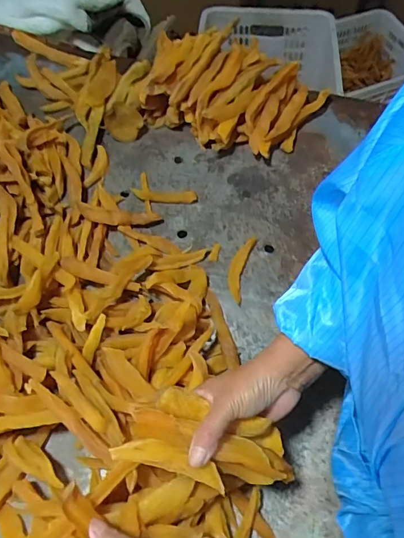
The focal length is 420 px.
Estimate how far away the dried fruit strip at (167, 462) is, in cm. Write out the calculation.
Edge pixels: (110, 449), (224, 486)
Physical size: about 10.0 cm
Size in pixels = sqrt((224 - 110)^2 + (486 - 449)^2) = 120 px
Distance from the camera = focal length * physical size / size in pixels = 420 * 10.0 / 120 = 35.0 cm
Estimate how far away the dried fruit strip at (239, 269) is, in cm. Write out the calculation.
Edge pixels: (253, 237), (236, 302)
Physical size: about 9.5 cm
Size in pixels = sqrt((253 - 236)^2 + (302 - 237)^2) = 67 px
Distance from the camera = focal length * physical size / size in pixels = 420 * 9.5 / 67 = 59.6 cm
